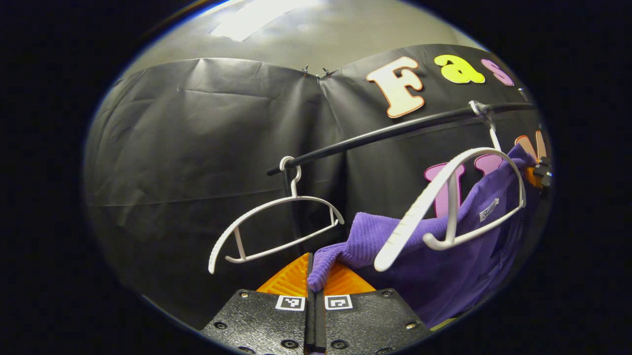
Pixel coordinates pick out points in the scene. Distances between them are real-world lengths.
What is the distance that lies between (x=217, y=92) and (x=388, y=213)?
766 millimetres

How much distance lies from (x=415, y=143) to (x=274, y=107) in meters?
0.533

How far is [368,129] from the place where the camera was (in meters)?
0.607

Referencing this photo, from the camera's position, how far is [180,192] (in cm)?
26.0

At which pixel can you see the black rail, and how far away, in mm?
[395, 131], 190 mm

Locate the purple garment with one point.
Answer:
[444,266]

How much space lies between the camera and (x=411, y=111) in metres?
0.474

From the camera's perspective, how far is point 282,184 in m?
0.437

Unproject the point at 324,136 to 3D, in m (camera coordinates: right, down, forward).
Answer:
(0.033, -0.188, 0.617)

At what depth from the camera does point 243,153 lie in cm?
38.9

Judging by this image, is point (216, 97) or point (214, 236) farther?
point (216, 97)

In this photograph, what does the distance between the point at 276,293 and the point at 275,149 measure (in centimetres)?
44.0

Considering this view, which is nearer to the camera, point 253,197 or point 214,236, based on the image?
point 214,236

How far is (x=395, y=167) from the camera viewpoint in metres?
0.536

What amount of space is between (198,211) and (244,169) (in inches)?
6.72

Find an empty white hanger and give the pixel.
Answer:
(276, 227)

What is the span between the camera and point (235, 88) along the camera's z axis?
0.420 metres

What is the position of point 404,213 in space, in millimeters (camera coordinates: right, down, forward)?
(317, 142, 488)

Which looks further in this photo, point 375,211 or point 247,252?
point 375,211

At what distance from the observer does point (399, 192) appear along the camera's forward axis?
514mm
